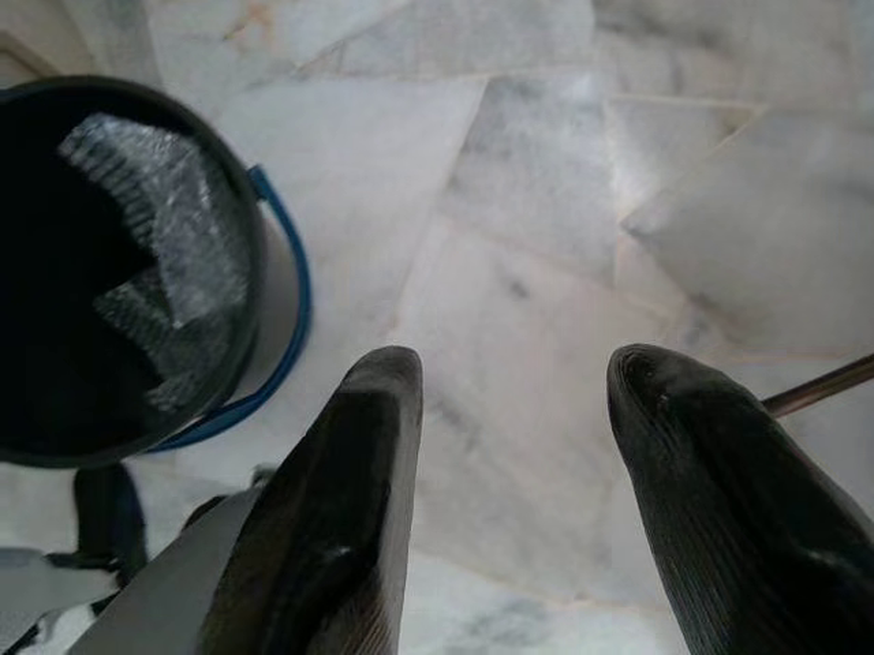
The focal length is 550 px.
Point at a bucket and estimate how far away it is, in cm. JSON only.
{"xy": [131, 285], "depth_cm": 60.2}
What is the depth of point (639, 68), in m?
0.70
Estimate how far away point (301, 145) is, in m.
0.69
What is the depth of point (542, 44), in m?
0.70
